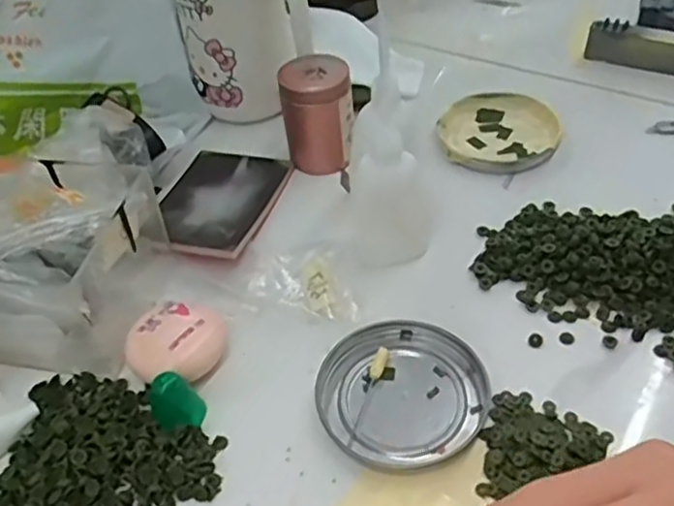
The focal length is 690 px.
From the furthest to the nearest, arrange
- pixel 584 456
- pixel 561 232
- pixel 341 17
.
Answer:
pixel 341 17
pixel 561 232
pixel 584 456

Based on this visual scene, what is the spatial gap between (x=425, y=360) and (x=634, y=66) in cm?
31.2

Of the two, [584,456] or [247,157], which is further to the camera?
[247,157]

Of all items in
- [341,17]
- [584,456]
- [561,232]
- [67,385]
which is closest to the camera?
[584,456]

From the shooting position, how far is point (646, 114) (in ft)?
1.608

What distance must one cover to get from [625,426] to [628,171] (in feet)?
0.924

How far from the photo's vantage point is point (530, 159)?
445mm

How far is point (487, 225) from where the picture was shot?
40.8 centimetres

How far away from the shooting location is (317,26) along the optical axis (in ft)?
1.838

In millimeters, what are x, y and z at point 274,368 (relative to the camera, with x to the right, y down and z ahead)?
(-31, 58, 347)

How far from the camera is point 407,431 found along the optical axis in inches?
12.58

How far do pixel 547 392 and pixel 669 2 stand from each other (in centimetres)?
36.0

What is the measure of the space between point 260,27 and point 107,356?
228 millimetres

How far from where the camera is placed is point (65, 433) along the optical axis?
1.034ft

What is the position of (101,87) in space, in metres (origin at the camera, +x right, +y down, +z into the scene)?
(-0.168, -0.117, 0.493)

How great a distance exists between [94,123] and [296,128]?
0.401 ft

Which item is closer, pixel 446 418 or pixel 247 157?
pixel 446 418

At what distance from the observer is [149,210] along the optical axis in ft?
1.211

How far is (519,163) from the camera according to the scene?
445 mm

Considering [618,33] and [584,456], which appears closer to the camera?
[584,456]

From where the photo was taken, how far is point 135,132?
0.411m

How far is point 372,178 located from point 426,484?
153 mm

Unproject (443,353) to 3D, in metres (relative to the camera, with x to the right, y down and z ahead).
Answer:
(0.053, 0.050, 0.344)
